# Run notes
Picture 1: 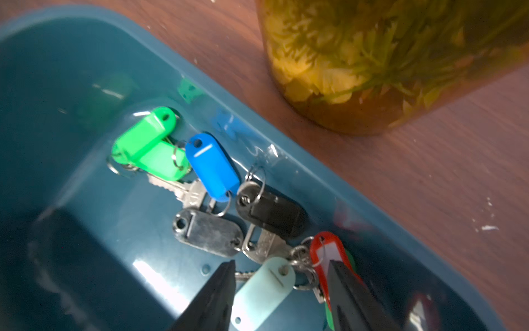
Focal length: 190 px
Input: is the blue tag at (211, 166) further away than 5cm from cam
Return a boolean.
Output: true
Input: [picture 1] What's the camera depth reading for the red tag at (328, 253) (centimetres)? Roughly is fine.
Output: 11cm
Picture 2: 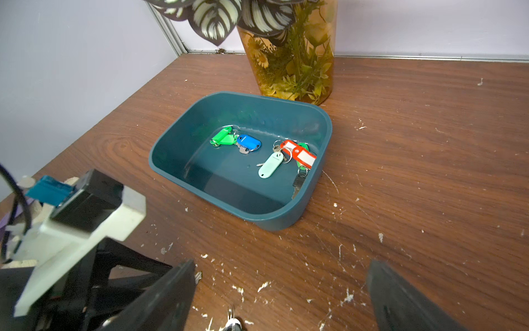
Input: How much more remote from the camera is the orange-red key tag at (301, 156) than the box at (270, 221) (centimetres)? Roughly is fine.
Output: 10cm
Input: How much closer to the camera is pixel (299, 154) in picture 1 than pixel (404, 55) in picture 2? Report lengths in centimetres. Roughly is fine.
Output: 29cm
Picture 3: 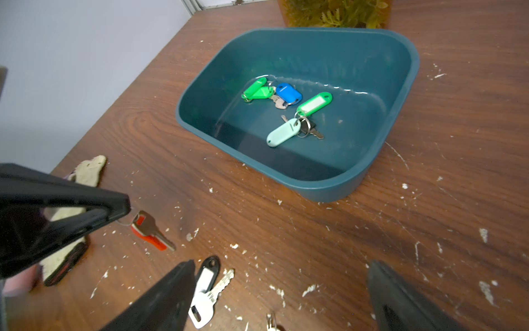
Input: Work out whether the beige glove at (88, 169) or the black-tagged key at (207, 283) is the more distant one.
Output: the beige glove
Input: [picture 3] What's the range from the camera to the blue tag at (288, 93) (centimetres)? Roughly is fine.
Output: 27cm
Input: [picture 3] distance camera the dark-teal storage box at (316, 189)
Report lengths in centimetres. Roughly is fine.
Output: 13cm
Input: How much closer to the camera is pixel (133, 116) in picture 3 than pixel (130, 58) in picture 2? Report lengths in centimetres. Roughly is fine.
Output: 16cm
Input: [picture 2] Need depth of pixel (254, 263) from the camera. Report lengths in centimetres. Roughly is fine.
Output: 22cm
